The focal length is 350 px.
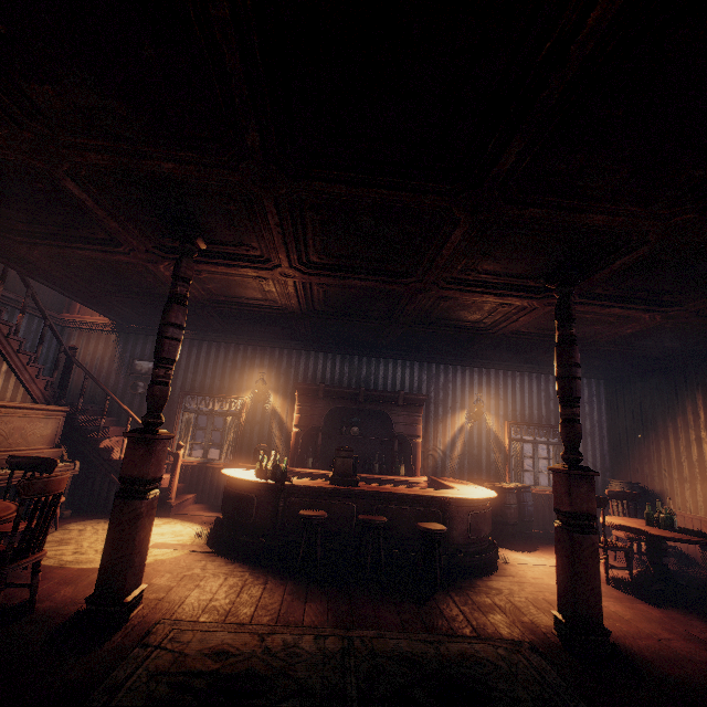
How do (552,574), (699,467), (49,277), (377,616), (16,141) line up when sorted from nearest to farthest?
(16,141) < (377,616) < (552,574) < (49,277) < (699,467)

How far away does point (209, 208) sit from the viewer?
3637mm

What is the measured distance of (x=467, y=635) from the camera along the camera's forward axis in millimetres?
3414

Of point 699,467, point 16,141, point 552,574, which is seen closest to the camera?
point 16,141

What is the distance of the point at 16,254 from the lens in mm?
5176

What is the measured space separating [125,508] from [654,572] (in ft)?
23.7

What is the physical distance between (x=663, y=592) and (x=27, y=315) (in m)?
12.5

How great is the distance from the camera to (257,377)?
872cm

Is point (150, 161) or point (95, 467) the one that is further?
point (95, 467)

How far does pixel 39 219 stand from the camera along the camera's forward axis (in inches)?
163

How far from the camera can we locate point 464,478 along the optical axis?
8.54 meters

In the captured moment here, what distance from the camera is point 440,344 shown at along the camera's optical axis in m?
7.98

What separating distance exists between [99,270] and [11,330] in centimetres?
195

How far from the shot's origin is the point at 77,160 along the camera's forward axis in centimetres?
311

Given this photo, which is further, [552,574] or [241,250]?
[552,574]

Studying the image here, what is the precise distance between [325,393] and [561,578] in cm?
562

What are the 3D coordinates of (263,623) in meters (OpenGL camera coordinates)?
(-0.85, -2.54, -3.32)

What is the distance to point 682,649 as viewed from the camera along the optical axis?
3.55 m

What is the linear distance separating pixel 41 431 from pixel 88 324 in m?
3.52

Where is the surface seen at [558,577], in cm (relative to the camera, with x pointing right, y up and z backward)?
(214, -234, -369)

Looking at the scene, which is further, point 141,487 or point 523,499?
point 523,499

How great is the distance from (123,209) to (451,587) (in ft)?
19.5

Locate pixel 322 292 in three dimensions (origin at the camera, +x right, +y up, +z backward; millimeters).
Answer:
(-497, 968, -5582)
